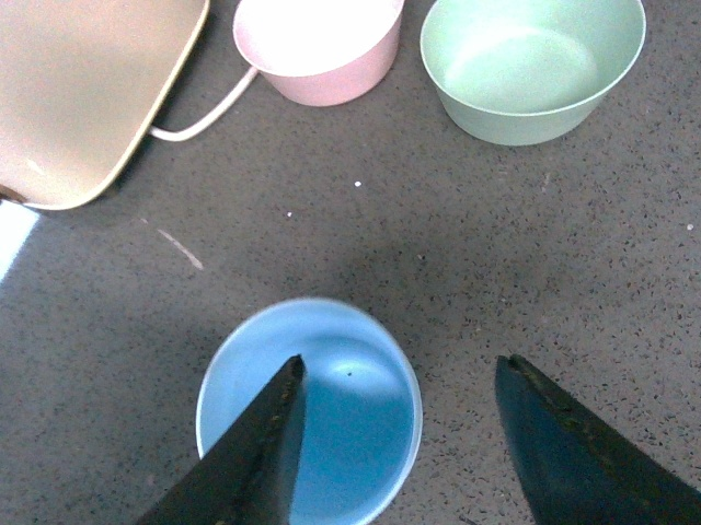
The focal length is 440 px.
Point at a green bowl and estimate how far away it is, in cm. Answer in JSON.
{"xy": [519, 70], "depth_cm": 27.7}
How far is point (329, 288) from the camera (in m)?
0.26
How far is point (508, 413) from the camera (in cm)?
9.5
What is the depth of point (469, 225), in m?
0.26
